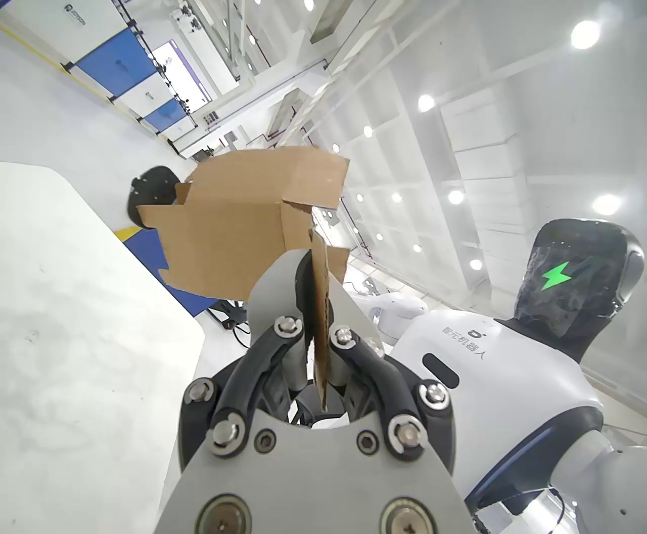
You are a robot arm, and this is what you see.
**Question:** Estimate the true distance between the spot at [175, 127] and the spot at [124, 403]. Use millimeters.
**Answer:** Approx. 6922 millimeters

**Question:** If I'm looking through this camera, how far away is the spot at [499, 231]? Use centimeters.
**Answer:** Approx. 415.0 centimeters

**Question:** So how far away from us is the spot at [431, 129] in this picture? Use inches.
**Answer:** Approx. 161.9 inches

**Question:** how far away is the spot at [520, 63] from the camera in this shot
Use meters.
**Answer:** Approx. 2.565 meters

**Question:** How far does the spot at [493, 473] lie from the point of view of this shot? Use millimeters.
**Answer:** Approx. 284 millimeters

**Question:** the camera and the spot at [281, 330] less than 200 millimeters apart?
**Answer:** Yes

